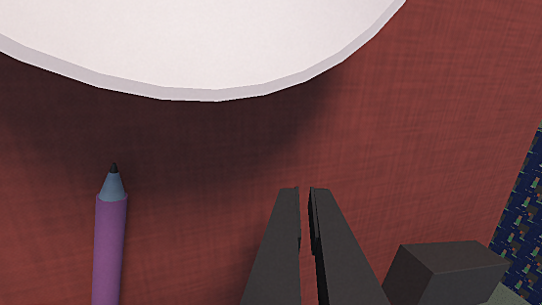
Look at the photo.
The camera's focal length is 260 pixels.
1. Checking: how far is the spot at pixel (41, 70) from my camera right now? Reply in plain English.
The camera sees the spot at pixel (41, 70) at a depth of 9.3 centimeters.
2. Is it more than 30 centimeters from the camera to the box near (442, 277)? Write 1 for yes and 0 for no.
0
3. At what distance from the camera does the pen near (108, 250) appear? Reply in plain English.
As far as I can tell, the pen near (108, 250) is 11.3 centimeters from the camera.
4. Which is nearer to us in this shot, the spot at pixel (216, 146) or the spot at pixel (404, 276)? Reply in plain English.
Of the two, the spot at pixel (216, 146) and the spot at pixel (404, 276), the one nearest the camera is the spot at pixel (216, 146).
